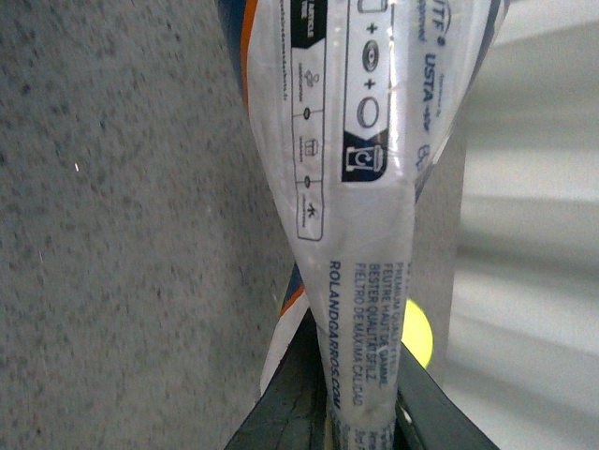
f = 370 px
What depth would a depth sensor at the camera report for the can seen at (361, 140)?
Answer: Around 57 millimetres
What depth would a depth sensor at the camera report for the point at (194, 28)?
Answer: Around 181 millimetres
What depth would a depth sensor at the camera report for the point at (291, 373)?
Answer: Around 71 millimetres
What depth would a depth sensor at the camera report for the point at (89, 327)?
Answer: Around 167 millimetres
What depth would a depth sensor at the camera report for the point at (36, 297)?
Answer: Around 150 millimetres
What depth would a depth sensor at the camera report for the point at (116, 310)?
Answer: Around 175 millimetres
